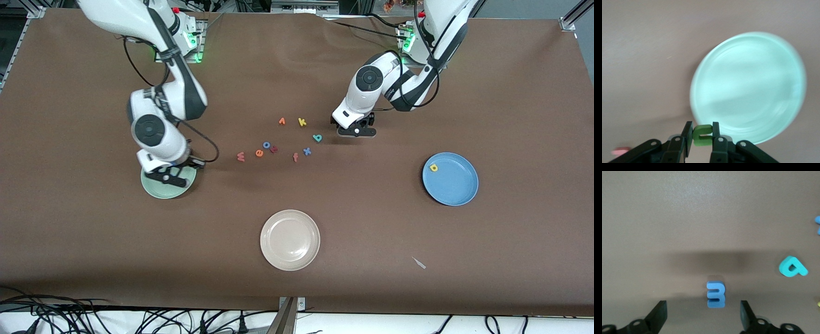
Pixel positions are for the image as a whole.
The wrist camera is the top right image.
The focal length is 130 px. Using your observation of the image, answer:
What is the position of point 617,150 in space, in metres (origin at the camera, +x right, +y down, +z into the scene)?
(-0.171, 0.124, 0.238)

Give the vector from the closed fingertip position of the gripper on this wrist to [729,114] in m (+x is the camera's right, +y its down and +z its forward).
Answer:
(0.044, 0.000, 0.084)

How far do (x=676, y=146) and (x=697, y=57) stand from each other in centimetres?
15.0

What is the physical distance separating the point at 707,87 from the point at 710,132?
0.297ft

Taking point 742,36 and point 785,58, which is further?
point 785,58

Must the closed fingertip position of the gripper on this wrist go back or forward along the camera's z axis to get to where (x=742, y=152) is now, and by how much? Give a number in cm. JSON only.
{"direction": "back", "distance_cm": 6.2}

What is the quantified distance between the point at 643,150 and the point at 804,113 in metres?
0.301

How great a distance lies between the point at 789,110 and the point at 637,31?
0.301 meters

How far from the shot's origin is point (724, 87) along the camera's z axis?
0.773 ft

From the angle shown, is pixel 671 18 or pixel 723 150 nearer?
pixel 723 150

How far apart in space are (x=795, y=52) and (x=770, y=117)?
0.134m

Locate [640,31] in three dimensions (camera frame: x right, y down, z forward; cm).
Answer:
(-11.3, -8.0, 20.6)

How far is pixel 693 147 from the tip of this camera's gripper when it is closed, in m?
0.122

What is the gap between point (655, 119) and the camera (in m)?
0.239

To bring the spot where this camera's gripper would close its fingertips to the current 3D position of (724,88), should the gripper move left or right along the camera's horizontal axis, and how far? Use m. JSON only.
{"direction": "right", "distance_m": 0.034}

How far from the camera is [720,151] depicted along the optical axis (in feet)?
0.324

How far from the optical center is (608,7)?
194 mm

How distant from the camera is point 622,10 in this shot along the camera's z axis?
0.647 feet

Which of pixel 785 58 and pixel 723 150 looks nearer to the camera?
pixel 723 150

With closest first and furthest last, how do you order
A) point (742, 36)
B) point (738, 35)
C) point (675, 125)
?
point (742, 36), point (738, 35), point (675, 125)

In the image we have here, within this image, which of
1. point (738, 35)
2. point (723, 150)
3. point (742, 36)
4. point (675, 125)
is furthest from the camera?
point (675, 125)

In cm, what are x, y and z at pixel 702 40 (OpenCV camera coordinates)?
(-1.5, -7.1, 22.0)

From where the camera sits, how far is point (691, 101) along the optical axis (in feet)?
0.785

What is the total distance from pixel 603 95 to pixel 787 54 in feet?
1.044

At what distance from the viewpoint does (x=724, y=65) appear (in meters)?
0.226

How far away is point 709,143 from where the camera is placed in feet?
0.509

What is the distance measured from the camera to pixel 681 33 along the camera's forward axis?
0.701 ft
